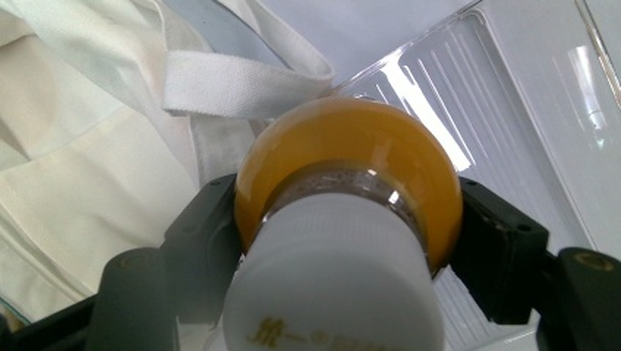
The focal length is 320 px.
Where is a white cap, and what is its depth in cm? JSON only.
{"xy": [330, 291], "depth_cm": 5.2}
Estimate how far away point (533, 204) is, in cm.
24.0
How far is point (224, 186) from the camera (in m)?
0.095
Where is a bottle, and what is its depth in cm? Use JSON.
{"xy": [347, 195], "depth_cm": 6.7}
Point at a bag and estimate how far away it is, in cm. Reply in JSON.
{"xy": [132, 164], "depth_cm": 25.8}
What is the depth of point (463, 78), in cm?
22.1
